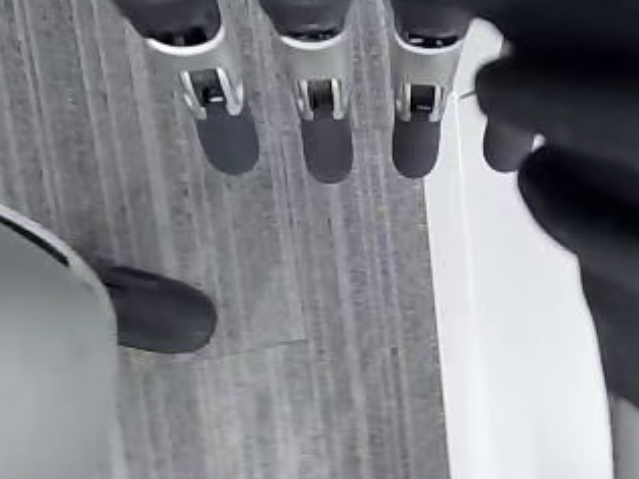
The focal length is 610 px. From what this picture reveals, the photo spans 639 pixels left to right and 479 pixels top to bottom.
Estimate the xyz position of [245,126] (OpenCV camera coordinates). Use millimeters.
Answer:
(-19, -31, 170)

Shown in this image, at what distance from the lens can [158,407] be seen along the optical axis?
0.574m

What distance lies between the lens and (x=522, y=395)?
51.8cm

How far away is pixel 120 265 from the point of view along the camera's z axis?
54.7cm

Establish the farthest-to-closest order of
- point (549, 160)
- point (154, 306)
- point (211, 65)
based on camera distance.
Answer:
point (154, 306) → point (211, 65) → point (549, 160)

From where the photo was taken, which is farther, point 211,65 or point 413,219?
point 413,219

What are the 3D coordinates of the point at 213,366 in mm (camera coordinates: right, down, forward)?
(-89, 110, 575)

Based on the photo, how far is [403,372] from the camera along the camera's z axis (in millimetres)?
598

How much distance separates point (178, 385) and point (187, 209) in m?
0.154

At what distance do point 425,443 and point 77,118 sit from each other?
0.425 metres

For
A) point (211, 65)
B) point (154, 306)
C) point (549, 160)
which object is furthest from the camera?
point (154, 306)

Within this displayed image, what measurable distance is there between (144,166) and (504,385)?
35.9 centimetres

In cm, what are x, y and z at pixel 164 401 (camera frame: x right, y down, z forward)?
(-12.8, 13.7, 57.4)

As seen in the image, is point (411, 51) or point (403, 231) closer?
point (411, 51)

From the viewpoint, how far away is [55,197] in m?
0.531

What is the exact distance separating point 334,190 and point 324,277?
0.080 meters

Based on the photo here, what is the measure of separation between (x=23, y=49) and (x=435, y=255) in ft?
1.200

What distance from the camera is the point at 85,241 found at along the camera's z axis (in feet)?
1.773

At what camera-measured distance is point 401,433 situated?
607 millimetres

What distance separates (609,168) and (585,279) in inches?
0.57

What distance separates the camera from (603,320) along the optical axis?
66mm

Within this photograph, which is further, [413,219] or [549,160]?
[413,219]

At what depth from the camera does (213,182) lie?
0.542 m
